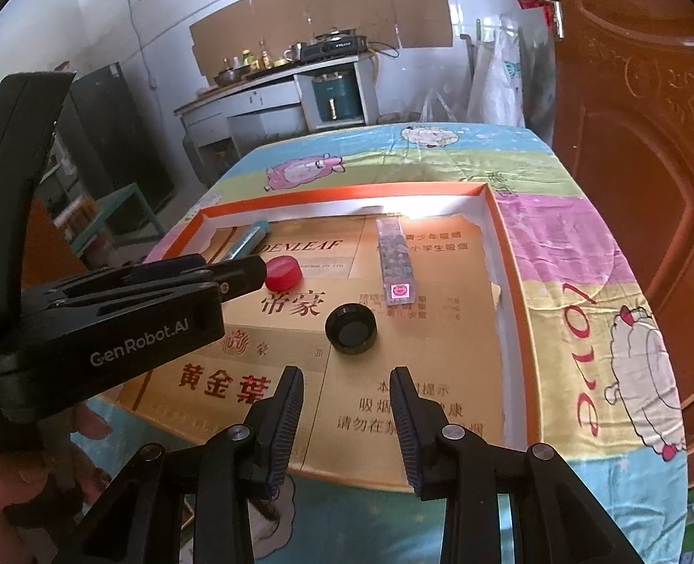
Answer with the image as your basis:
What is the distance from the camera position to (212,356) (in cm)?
19.7

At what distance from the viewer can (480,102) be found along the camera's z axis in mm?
1049

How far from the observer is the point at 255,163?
0.482 m

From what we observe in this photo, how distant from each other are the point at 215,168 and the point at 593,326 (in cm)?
220.2

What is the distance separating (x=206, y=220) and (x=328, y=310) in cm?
20.7

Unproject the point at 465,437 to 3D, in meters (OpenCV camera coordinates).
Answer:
(0.033, 0.043, 0.072)

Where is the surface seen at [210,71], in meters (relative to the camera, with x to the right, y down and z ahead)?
(-1.032, -1.616, 1.707)

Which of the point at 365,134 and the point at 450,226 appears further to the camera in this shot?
the point at 365,134

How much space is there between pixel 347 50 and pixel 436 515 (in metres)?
1.605

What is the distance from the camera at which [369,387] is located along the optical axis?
0.161 metres

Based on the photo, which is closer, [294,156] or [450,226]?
[450,226]

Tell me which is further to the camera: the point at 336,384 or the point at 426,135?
the point at 426,135

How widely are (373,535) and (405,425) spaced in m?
0.075

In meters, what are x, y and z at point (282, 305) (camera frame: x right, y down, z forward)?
(-0.046, 0.017, 0.213)

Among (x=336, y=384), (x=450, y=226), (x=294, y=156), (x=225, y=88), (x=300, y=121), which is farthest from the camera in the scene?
(x=300, y=121)

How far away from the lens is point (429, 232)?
242 millimetres

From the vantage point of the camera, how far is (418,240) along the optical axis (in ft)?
0.779

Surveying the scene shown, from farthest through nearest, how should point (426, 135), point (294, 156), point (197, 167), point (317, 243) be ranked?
point (197, 167)
point (294, 156)
point (426, 135)
point (317, 243)

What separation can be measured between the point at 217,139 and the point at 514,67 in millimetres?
1702

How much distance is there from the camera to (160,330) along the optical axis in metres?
0.074

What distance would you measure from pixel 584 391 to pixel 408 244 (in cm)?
16.8

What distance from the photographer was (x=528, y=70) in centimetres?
96.4

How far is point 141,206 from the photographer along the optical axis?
1290mm
